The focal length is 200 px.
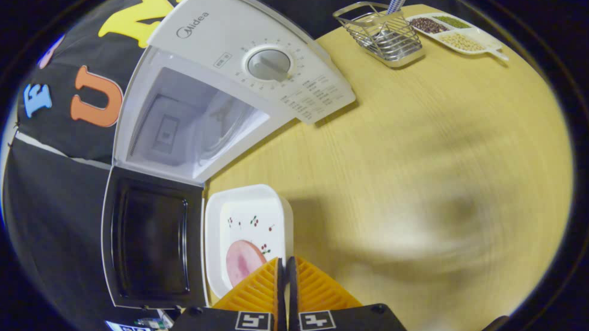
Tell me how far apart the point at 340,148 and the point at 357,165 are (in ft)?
0.119

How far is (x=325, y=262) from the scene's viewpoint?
19.6cm

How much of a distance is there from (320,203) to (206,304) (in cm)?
38.6

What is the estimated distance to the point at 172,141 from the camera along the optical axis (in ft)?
1.275

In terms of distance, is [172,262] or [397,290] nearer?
[397,290]

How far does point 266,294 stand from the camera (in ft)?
0.280

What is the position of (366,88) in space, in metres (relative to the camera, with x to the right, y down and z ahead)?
(0.101, -0.122, 0.237)

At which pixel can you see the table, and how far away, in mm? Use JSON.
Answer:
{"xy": [422, 161], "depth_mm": 167}

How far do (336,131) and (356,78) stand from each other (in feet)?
0.344

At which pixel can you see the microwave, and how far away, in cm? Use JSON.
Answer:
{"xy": [230, 77], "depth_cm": 16.1}

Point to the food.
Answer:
(243,262)

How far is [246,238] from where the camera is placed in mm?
193

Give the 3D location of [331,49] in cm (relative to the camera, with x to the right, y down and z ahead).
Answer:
(7.7, -25.9, 31.0)

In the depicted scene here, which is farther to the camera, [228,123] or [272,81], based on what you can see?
[228,123]

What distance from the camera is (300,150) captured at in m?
0.281

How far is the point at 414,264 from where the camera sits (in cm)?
13.6

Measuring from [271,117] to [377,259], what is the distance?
24.9cm

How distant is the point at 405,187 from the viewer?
0.563ft

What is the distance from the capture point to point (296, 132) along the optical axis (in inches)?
11.72

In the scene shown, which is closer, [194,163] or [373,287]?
[373,287]
